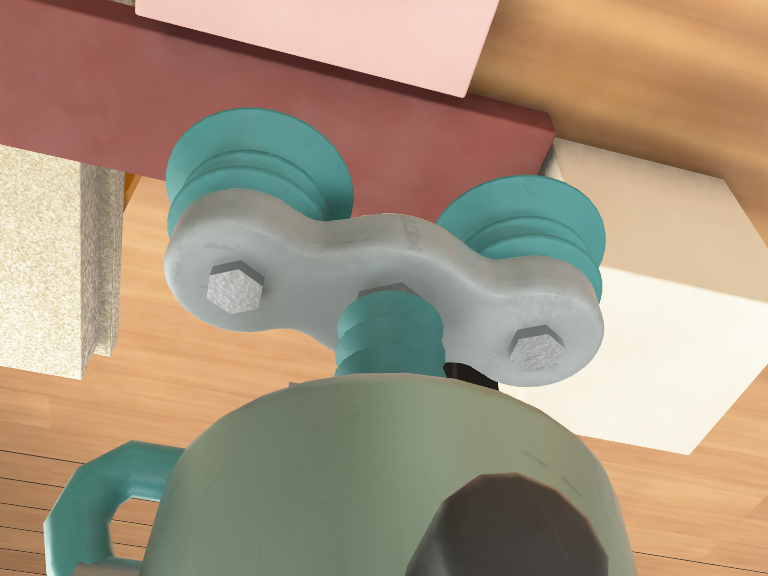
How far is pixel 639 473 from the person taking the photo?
2005 mm

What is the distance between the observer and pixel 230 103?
444mm

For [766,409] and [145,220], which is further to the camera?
[766,409]

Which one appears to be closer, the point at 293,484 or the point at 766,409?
the point at 293,484

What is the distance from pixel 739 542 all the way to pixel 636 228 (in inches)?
85.90

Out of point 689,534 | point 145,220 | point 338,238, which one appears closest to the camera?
point 338,238

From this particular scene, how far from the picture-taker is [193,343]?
170.5cm

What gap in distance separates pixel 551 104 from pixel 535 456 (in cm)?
43.8

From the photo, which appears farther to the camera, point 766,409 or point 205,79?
point 766,409

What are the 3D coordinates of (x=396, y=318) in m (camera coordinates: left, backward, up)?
(-0.002, -0.102, -0.004)

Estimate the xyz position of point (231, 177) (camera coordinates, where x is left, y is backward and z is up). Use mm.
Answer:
(23, -111, 17)

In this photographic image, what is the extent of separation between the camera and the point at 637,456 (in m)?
1.957

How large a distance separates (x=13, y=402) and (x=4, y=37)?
5.428ft

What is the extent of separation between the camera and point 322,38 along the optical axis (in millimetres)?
385

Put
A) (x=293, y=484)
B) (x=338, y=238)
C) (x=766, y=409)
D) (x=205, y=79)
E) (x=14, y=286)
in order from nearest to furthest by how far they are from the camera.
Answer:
(x=293, y=484), (x=338, y=238), (x=205, y=79), (x=14, y=286), (x=766, y=409)

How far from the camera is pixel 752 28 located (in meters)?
0.439

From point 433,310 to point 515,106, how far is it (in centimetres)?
38.7

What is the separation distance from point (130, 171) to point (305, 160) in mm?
389

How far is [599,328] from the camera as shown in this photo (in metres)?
0.116

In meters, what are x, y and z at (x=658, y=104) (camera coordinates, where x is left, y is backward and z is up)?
(-0.177, -0.471, 0.118)

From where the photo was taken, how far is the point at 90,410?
1.863 m

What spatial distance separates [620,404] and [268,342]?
132.0 cm

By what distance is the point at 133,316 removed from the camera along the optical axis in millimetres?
1653
